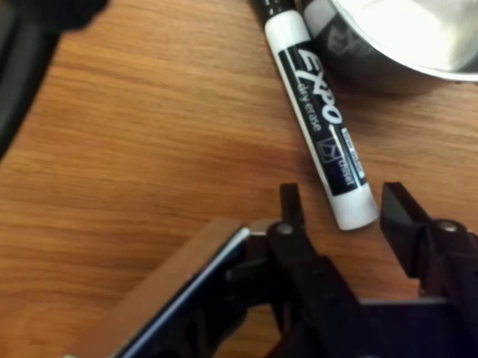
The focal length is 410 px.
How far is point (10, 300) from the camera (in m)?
0.19
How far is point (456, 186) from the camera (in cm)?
19.3
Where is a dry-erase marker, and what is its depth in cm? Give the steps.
Location: (321, 122)
Opposite edges: (289, 100), (328, 85)
Apparent span = √((328 - 289)² + (100 - 85)²) = 42 px
Physical span ≈ 1.8 cm
Distance from the camera = focal length · physical span / apparent span = 410 · 1.8 / 42 = 17.6 cm
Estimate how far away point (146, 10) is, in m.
0.19
